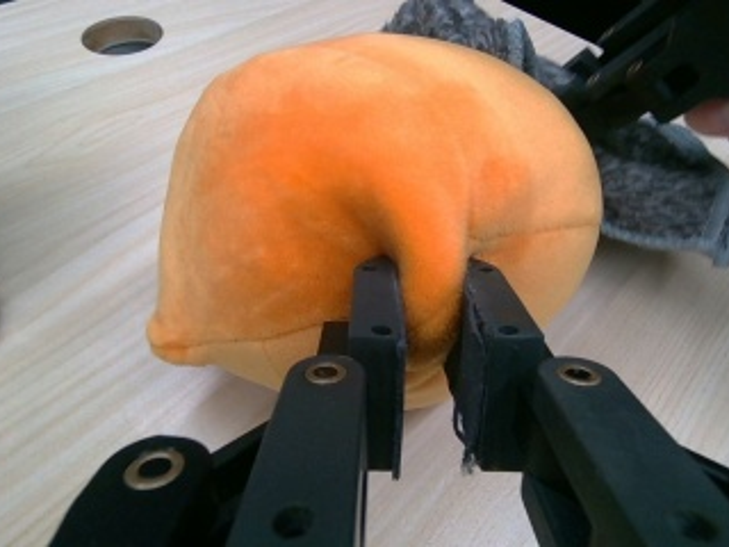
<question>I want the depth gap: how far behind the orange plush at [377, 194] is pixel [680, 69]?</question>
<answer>5 centimeters</answer>
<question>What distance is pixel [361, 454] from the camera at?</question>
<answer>6 centimeters</answer>
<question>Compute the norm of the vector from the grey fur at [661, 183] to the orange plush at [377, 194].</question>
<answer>14 centimeters</answer>
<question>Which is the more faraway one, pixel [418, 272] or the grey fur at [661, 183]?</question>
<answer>The grey fur at [661, 183]</answer>
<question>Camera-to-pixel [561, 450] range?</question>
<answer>6 centimeters</answer>
